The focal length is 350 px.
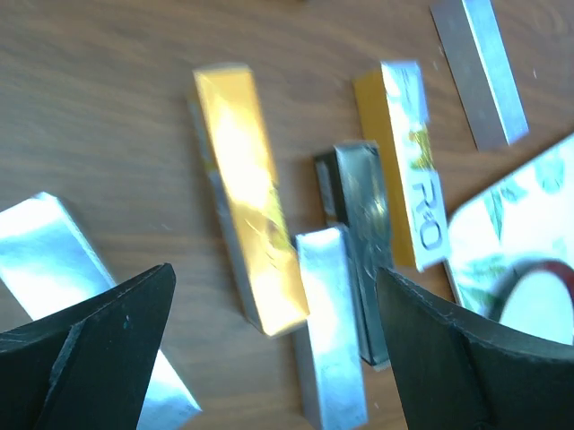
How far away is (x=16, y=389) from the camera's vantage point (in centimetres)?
6.5

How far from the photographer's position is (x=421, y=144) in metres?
0.319

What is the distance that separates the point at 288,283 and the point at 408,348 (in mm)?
150

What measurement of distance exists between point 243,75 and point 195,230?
120mm

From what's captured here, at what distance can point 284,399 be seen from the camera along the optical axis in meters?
0.305

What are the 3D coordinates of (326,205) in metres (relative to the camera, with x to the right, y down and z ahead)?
(0.030, -0.011, 0.308)

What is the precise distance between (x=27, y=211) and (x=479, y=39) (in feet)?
1.375

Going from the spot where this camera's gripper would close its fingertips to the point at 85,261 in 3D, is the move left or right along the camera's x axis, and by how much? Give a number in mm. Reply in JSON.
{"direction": "left", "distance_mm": 115}

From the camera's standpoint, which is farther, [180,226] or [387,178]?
[387,178]

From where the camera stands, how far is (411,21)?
36.7cm

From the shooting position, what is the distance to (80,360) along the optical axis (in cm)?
8.3

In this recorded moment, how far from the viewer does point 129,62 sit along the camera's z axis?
25.0 centimetres

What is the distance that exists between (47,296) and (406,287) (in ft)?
0.645

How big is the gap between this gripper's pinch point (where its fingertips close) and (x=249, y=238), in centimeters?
9.5

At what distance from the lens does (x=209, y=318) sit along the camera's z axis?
0.276 meters

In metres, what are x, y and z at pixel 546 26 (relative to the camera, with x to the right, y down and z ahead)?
(0.348, -0.263, 0.474)

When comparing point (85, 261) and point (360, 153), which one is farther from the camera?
point (360, 153)

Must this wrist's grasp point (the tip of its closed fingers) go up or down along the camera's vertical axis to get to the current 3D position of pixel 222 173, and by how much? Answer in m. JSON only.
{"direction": "up", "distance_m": 0.054}

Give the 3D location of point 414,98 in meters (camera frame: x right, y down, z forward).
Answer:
(0.110, -0.108, 0.315)

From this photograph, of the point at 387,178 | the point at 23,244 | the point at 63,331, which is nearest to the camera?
the point at 63,331

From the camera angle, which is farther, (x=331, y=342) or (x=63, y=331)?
(x=331, y=342)

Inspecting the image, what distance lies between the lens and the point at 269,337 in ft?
0.978

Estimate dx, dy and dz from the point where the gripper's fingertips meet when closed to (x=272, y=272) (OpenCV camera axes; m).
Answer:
(-0.006, 0.014, 0.099)

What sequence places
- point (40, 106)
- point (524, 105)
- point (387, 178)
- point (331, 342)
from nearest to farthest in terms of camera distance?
point (40, 106)
point (331, 342)
point (387, 178)
point (524, 105)

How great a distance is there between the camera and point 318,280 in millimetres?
275

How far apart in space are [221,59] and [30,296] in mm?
211

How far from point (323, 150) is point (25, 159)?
0.224m
